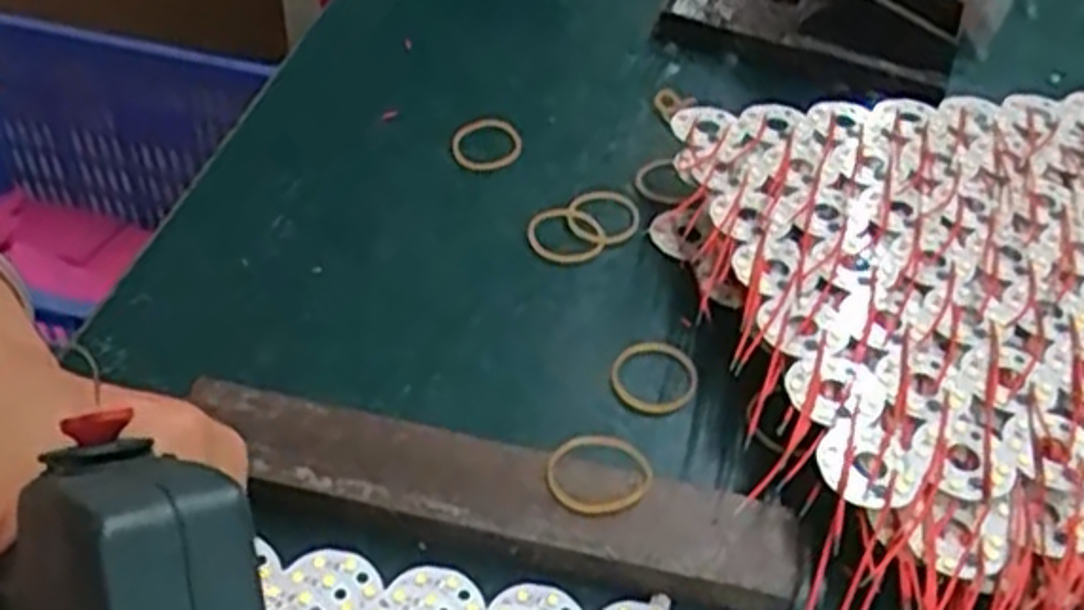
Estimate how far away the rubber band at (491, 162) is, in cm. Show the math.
Opposite edges: (450, 144), (522, 144)
Real size ≈ 3.2 cm
Size in pixels = 522 - 450 = 72 px
Focal length ≈ 1090 px
Distance from the camera = focal length × real size / size in pixels = 1090 × 3.2 / 72 = 48.4 cm
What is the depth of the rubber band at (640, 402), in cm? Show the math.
Opposite edges: (609, 378), (698, 378)
Real size ≈ 3.2 cm
Size in pixels = 698 - 609 = 89 px
Distance from the camera = focal length × real size / size in pixels = 1090 × 3.2 / 89 = 39.2 cm
